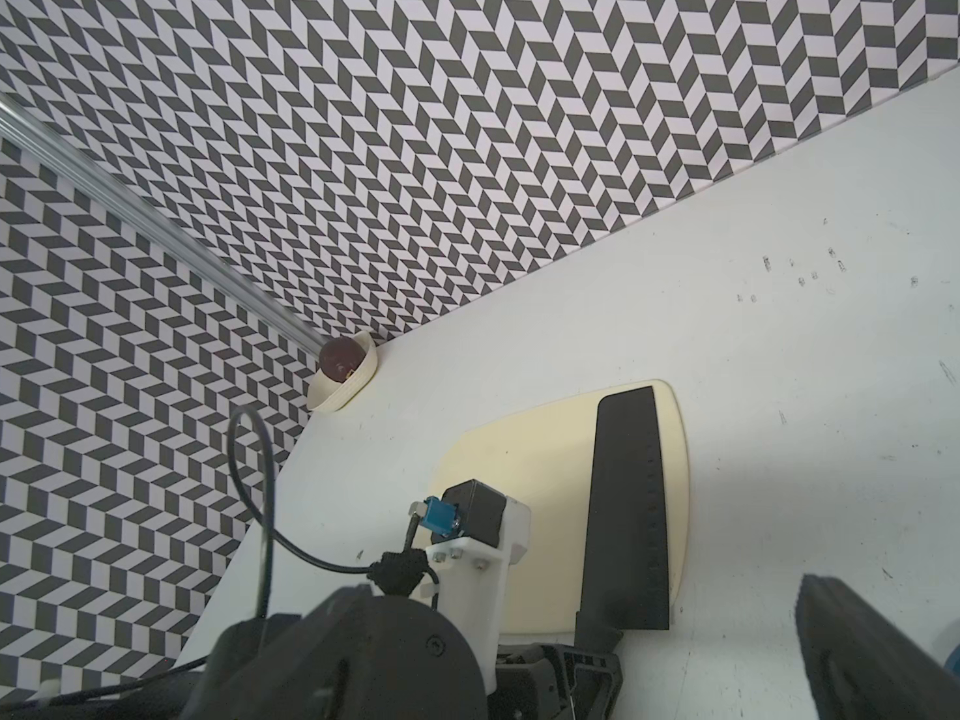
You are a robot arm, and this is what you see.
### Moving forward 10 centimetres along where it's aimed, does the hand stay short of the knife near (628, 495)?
Yes

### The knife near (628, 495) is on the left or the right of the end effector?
Right

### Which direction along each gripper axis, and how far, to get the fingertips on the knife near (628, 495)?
Right: 6.8 centimetres, down: 16.0 centimetres, forward: 18.6 centimetres

